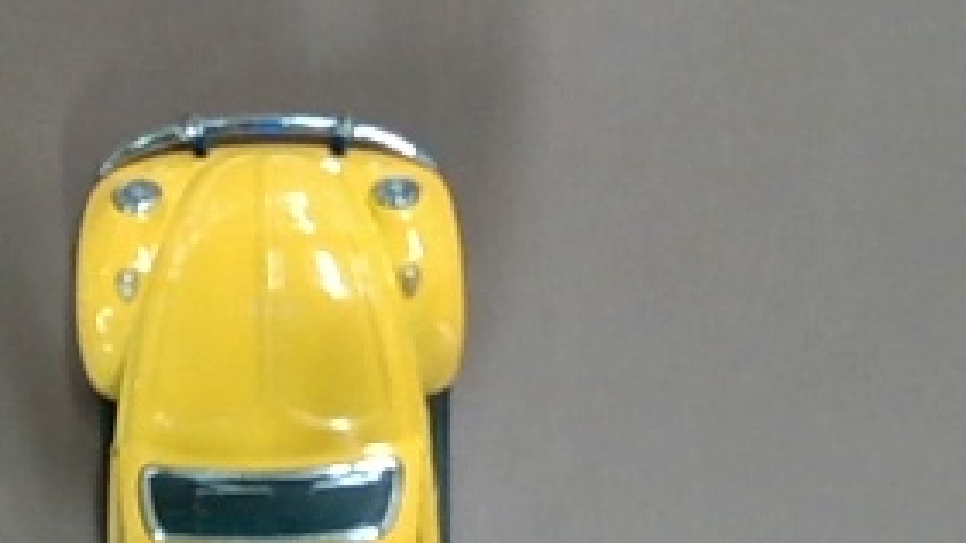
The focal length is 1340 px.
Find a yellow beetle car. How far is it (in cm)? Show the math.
Position in the image: (266, 520)
Opposite edges: (108, 529), (445, 529)
Size in pixels = 445 - 108 = 337 px
True size: about 3.8 cm
Depth = focal length * true size / size in pixels = 1340 * 3.8 / 337 = 15.1 cm
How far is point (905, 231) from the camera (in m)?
0.18
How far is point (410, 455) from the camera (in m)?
0.15
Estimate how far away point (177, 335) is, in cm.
14.9
